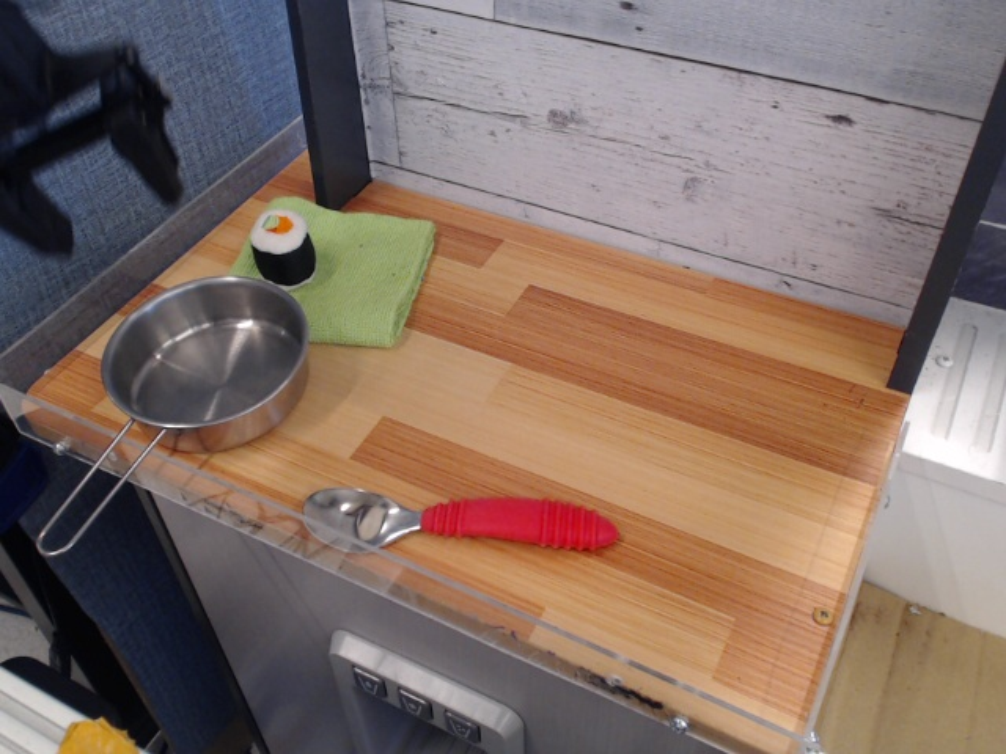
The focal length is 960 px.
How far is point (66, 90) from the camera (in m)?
0.361
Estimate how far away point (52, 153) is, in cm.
38.2
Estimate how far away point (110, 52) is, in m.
0.365
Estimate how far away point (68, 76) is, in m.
0.366
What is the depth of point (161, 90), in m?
0.379
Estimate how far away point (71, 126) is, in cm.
38.0
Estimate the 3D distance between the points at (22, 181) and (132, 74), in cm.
6.7
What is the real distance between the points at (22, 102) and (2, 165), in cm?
3.7
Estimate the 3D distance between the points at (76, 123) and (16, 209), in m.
0.043
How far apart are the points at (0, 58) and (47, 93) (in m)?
0.024
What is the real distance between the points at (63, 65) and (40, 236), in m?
0.073
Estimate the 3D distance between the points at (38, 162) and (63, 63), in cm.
4.1
